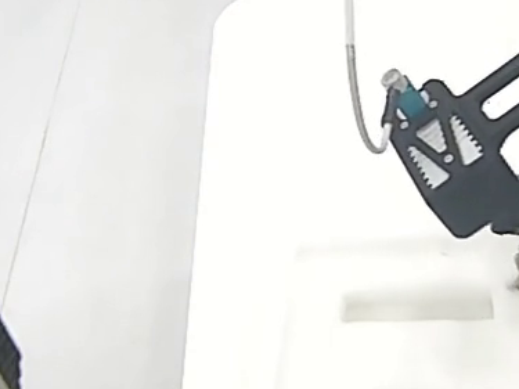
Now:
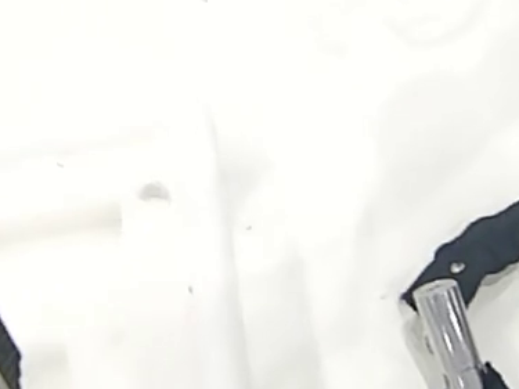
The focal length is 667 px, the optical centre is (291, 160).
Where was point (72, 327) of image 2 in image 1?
[430, 353]
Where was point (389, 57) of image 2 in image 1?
out of view
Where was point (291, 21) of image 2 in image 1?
out of view
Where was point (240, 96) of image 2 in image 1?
out of view
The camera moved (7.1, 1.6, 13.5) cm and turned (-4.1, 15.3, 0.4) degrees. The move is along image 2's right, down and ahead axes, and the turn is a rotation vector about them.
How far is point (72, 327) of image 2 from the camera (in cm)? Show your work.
In image 1: (430, 353)
Lens distortion: small
With the camera's turn undone = (430, 353) rotated by (4.1, -15.3, -0.4) degrees = (250, 299)
Shift in x = 250 - 72 = 178 px
Pixels from centre = 250 - 291 = -41 px
Depth = (focal length * move right - pixels from centre * move ahead) / shift = (667 * 7.1 - (-41) * 13.5) / 178 = (4735.7 - (-553.5)) / 178 = 5289.2 / 178 = 29.7 cm
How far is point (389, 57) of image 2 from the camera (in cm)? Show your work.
In image 1: out of view, so can't triangulate
Depth ~ 40.9 cm
